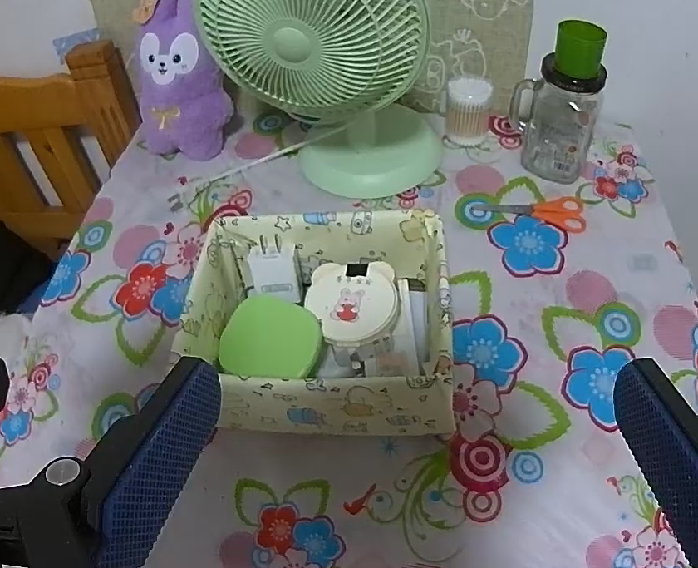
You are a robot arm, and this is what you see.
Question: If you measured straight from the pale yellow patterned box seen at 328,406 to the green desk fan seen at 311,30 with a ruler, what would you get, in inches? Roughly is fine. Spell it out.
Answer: eleven inches

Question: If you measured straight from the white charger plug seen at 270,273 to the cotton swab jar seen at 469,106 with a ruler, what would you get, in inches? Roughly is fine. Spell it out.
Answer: twelve inches

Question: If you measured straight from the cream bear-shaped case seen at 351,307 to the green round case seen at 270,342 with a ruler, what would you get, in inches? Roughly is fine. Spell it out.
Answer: three inches

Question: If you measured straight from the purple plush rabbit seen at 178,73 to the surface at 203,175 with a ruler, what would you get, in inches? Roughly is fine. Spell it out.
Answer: five inches

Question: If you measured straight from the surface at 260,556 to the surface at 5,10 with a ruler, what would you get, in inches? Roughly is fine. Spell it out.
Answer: thirty-one inches

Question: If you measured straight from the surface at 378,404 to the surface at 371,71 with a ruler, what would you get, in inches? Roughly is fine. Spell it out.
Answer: ten inches

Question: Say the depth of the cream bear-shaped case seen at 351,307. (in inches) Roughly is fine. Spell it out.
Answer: sixteen inches

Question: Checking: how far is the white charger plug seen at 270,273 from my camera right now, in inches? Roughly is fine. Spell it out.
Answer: seventeen inches

